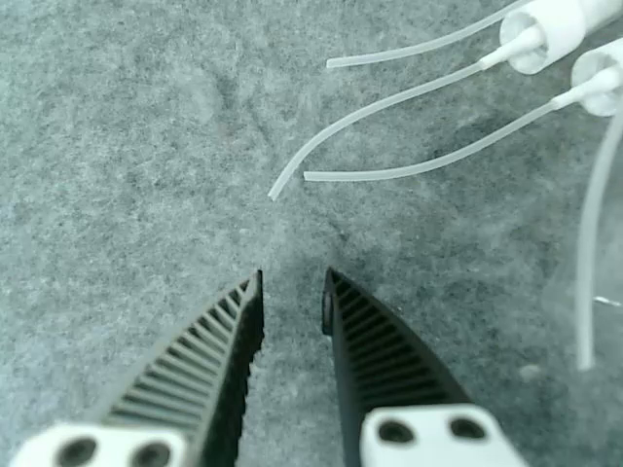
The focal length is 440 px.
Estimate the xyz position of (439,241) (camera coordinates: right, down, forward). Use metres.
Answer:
(0.043, 0.001, 0.146)

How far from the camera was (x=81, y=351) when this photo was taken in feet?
0.489

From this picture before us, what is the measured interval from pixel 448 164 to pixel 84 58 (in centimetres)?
14.3

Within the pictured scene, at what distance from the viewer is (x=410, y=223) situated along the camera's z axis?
148mm

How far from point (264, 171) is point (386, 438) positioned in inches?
4.05

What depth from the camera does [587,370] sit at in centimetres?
13.5

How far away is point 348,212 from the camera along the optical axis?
150mm

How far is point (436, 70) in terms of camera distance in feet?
0.516

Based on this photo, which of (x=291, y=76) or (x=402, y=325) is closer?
(x=402, y=325)

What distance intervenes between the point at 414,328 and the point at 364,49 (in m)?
0.101

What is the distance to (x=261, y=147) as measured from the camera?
0.514ft

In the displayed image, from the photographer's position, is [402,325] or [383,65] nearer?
[402,325]

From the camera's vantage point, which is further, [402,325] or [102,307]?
[102,307]

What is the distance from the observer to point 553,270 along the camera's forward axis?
0.463ft

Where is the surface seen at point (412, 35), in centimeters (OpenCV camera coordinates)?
(3.7, -7.4, 16.0)

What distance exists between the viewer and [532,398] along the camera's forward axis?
135 millimetres

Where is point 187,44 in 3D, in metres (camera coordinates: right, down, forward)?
(-0.047, -0.073, 0.167)

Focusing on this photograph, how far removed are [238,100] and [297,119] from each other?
2.3 cm

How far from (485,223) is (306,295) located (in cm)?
6.4

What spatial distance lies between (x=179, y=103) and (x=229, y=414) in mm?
116

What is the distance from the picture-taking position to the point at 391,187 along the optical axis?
0.493 ft
